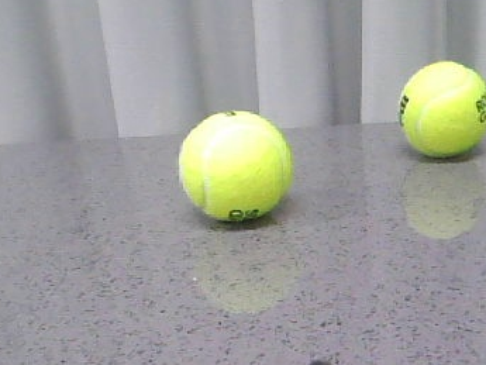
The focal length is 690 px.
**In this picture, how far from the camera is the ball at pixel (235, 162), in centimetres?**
41.5 centimetres from the camera.

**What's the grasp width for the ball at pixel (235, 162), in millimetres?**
The ball at pixel (235, 162): about 71 millimetres.

